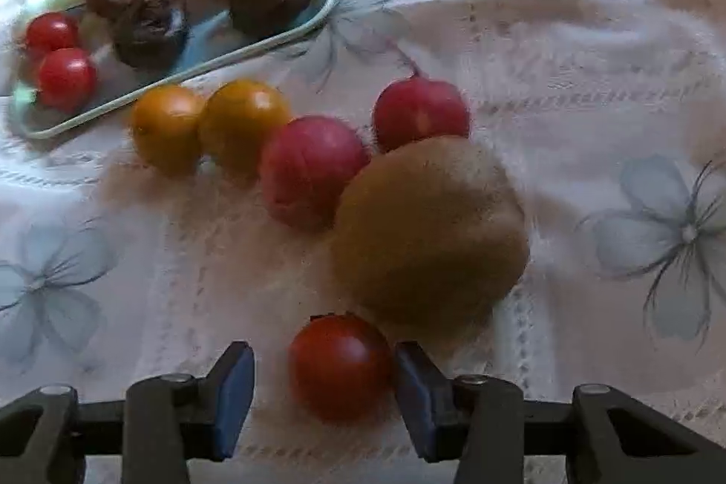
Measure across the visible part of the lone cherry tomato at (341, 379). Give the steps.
True size ≈ 3.5 cm
Edge pixels: (336, 314), (345, 424)
Size in the image = √((345 - 336)² + (424 - 314)²) = 110 px
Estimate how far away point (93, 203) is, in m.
0.235
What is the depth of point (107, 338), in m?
0.204
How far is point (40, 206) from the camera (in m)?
0.239
